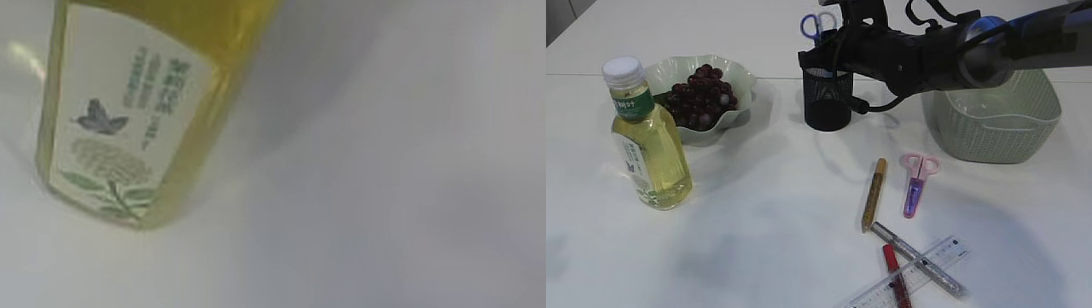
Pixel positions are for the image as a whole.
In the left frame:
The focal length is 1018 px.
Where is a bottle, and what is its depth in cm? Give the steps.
Position in the image: (162, 42)
Edges: (54, 6), (259, 38)
Apparent size = sqrt((259 - 54)**2 + (38 - 6)**2) = 207 px
Physical size ~ 5.8 cm
Distance = focal length * physical size / apparent size = 1018 * 5.8 / 207 = 28.5 cm
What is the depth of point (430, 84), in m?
0.439
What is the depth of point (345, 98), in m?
0.429
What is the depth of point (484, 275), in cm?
41.2
